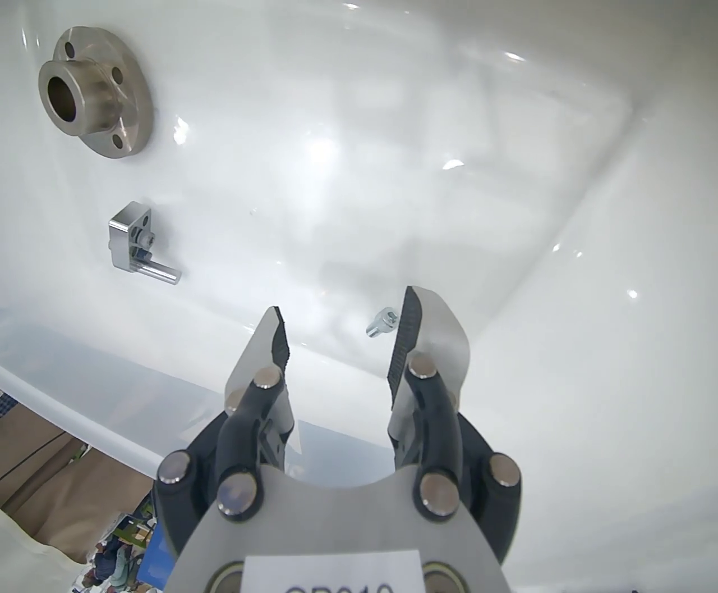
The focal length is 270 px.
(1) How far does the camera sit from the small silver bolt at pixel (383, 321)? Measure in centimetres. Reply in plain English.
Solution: The camera is separated from the small silver bolt at pixel (383, 321) by 15.5 cm.
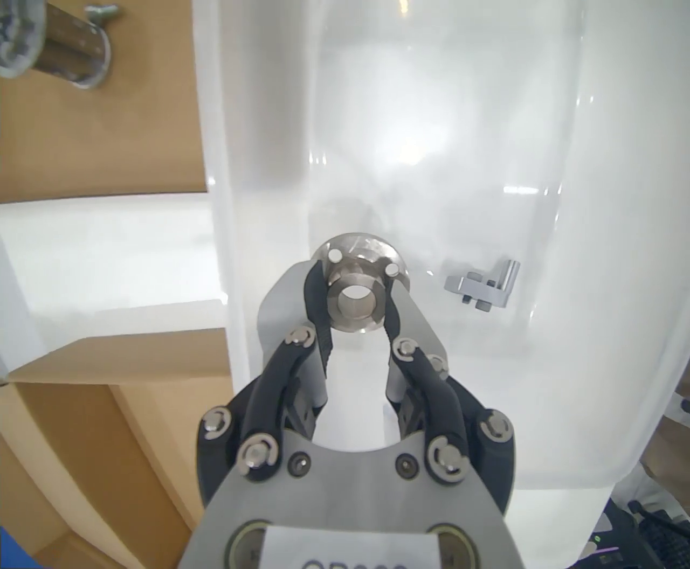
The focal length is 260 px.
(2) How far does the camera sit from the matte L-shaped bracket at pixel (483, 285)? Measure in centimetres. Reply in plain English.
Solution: The camera is separated from the matte L-shaped bracket at pixel (483, 285) by 17.3 cm.
